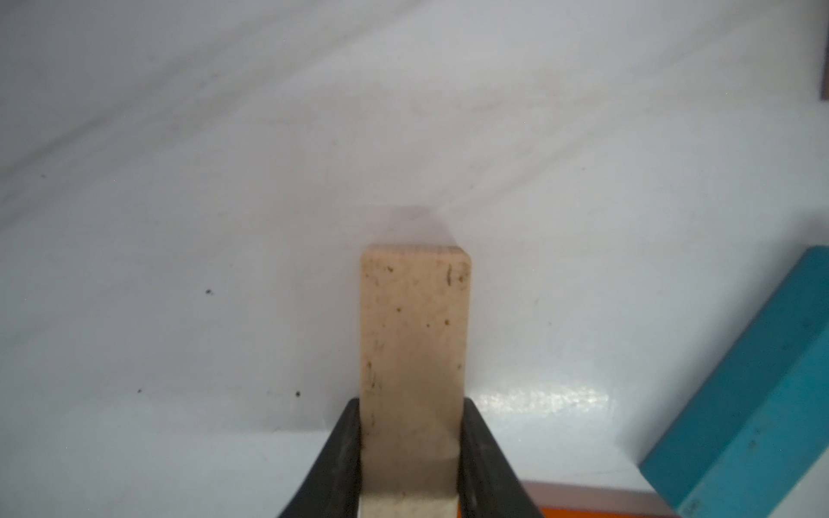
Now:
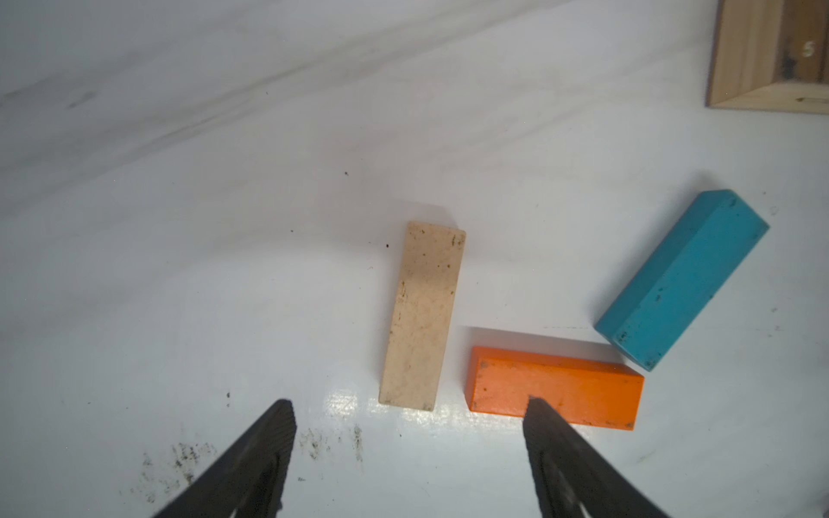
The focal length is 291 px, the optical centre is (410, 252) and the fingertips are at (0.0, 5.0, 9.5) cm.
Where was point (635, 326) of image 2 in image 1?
[713, 491]
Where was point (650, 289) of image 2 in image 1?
[739, 430]
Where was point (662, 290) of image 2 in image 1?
[759, 433]
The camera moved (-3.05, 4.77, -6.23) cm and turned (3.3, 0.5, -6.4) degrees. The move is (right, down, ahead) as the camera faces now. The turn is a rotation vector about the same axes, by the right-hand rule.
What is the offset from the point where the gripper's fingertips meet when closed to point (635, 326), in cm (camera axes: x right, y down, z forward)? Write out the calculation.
Match in image 1: (713, 491)
Lens distortion: small
With the camera's turn undone = (713, 491) rotated by (-3.3, -0.5, 6.4) degrees = (693, 553)
Disparity in y = 553 - 326 = 227 px
Pixels from centre = 553 - 252 = 301 px
Depth = (focal length * move down - pixels from centre * move ahead) / disparity = (291 * 4.77 - 301 * (-6.23)) / 227 = (1388.07 - (-1875.23)) / 227 = 3263.3 / 227 = 14.4 cm
Right of the camera ≈ 11.2 cm
Down from the camera ≈ 3.5 cm
From the fingertips = (right, down, depth) - fingertips = (11.2, 3.5, 14.4) - (0.0, 5.0, 9.5) = (11.2, -1.5, 4.9) cm
Between the fingers? no
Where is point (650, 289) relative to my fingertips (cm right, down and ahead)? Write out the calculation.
Match in image 1: (739, 430)
Lens distortion: small
With the camera's turn undone = (739, 430) rotated by (-3.3, -0.5, 6.4) degrees = (723, 489)
Disparity in y = 489 - 289 = 200 px
Pixels from centre = 489 - 252 = 237 px
Depth = (focal length * move down - pixels from centre * move ahead) / disparity = (291 * 4.77 - 237 * (-6.23)) / 200 = (1388.07 - (-1476.51)) / 200 = 2864.58 / 200 = 14.3 cm
Right of the camera = (x - centre x) * depth / focal length = (650 - 410) * 14.3 / 291 = 11.8 cm
Down from the camera = (y - centre y) * depth / focal length = (289 - 252) * 14.3 / 291 = 1.8 cm
From the fingertips = (right, down, depth) - fingertips = (11.8, 1.8, 14.3) - (0.0, 5.0, 9.5) = (11.8, -3.2, 4.8) cm
Between the fingers? no
